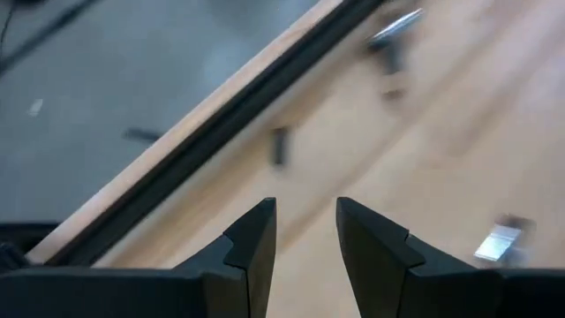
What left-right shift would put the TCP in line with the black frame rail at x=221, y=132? Left: 6.3cm
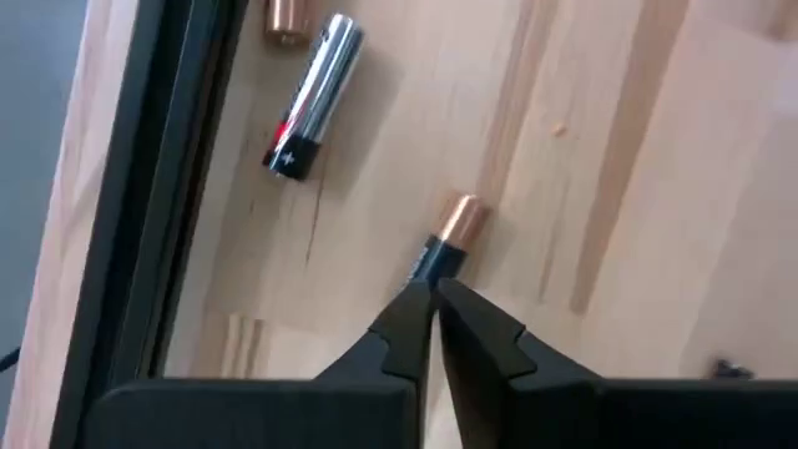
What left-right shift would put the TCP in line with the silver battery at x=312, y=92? Left: 3.6cm
